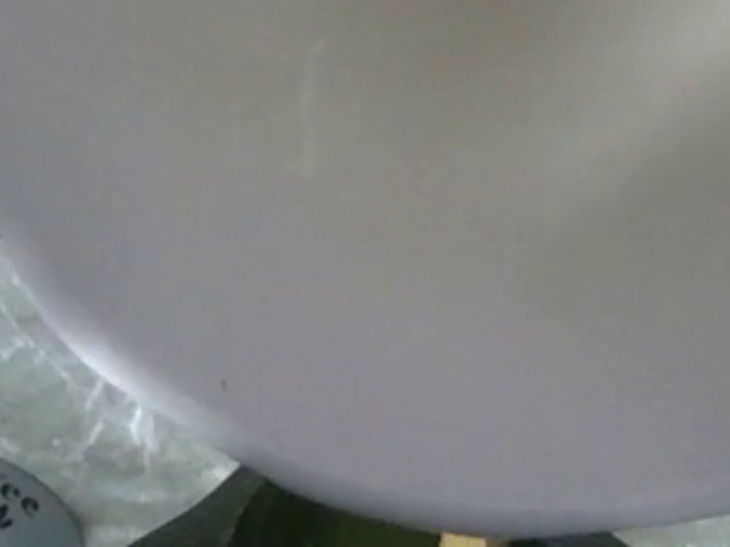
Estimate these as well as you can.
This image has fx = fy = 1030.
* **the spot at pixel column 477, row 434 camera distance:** 3.6 inches.
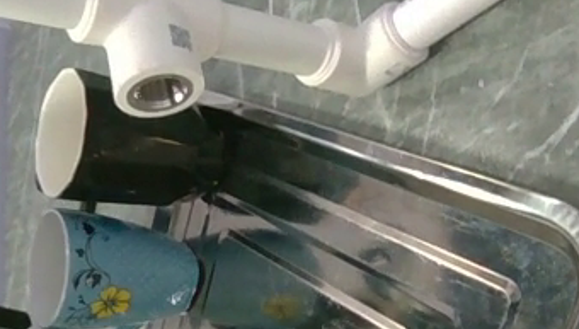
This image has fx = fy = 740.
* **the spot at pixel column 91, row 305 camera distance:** 17.6 inches.
